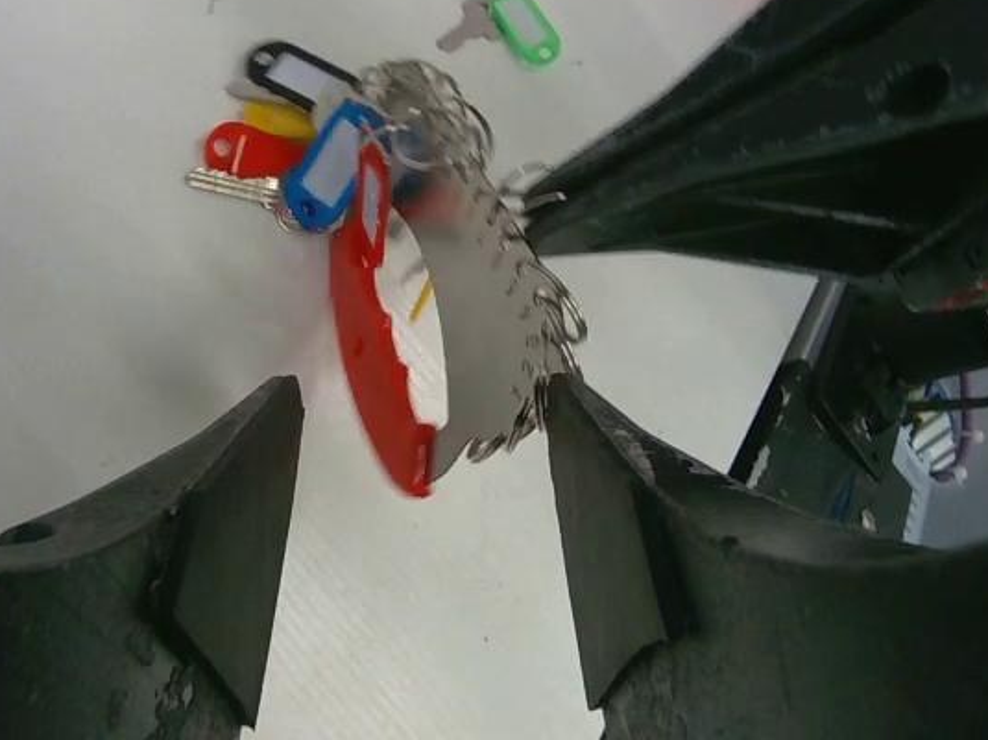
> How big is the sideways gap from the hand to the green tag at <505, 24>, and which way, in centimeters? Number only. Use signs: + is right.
4.2
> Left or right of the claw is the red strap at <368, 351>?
left
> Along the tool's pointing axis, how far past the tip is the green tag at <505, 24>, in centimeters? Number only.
26.0
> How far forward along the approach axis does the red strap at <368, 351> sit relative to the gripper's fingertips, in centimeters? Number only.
5.0
